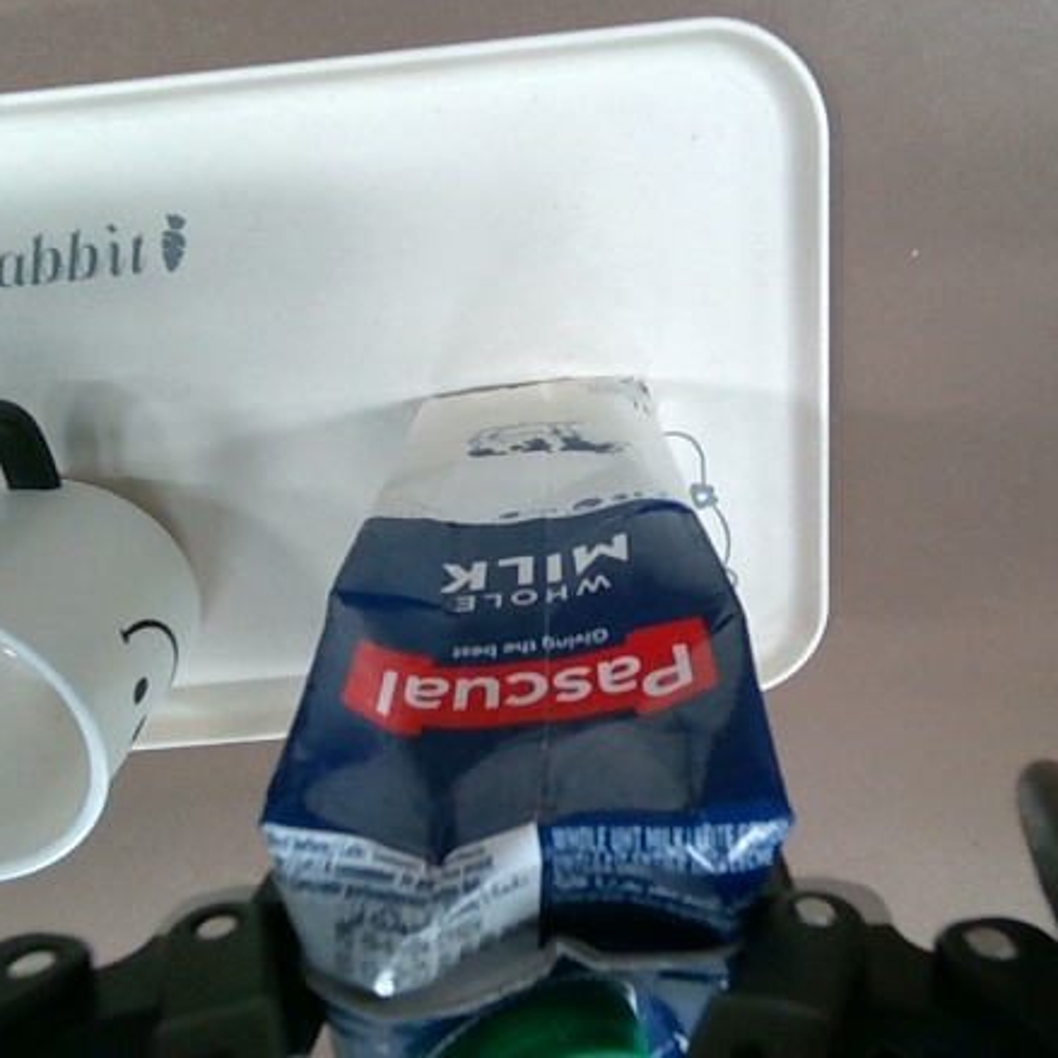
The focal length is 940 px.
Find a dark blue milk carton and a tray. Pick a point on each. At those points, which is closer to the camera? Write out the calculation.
Dark blue milk carton: at (529, 782), depth ≈ 11.9 cm
Tray: at (222, 273), depth ≈ 28.2 cm
Depths: 11.9 < 28.2
Answer: dark blue milk carton
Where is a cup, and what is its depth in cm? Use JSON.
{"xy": [20, 630], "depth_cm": 23.5}
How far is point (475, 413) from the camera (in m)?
0.269
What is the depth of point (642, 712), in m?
0.131
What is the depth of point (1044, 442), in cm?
31.2
